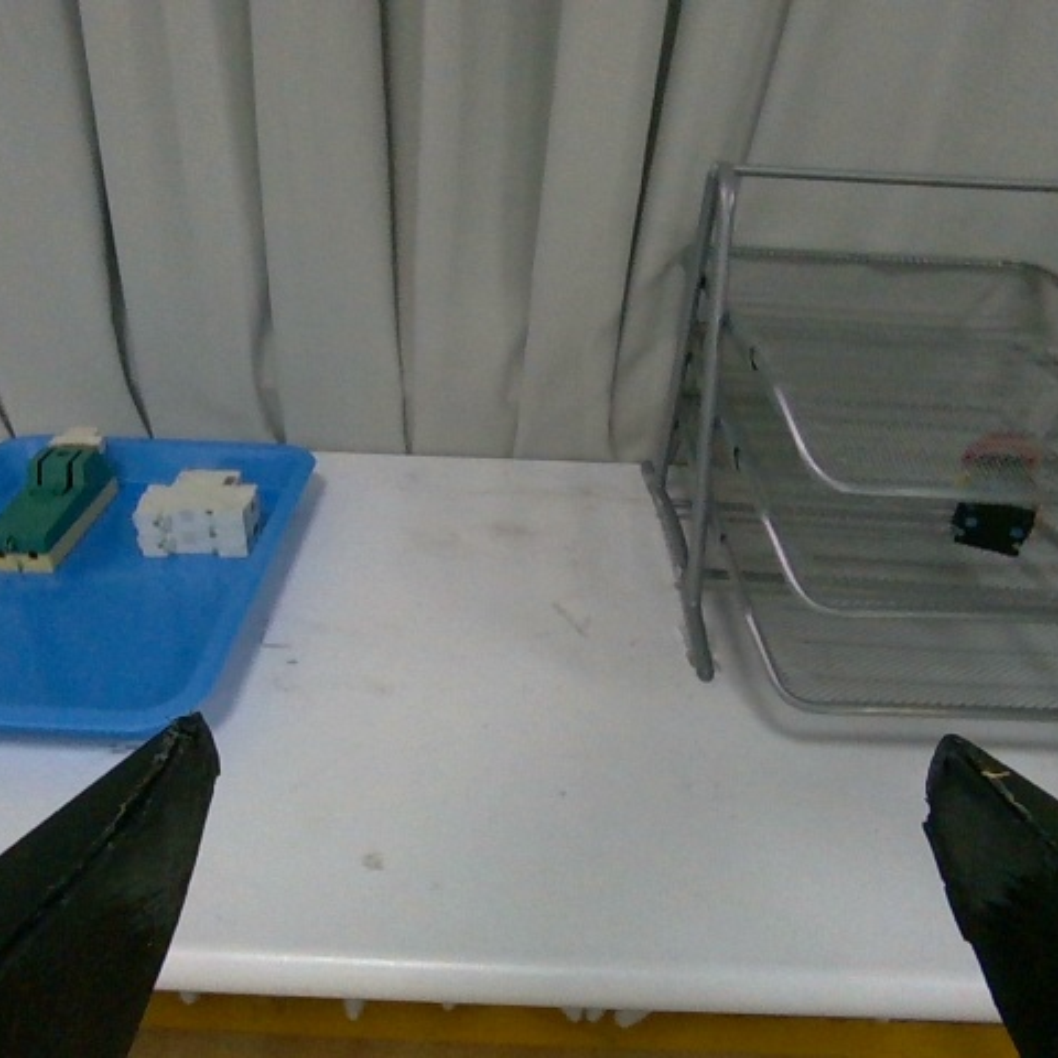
The white terminal block at (206, 512) is approximately 3.2 in in width.
The estimated depth of the white terminal block at (206, 512) from the camera is 23.6 in.
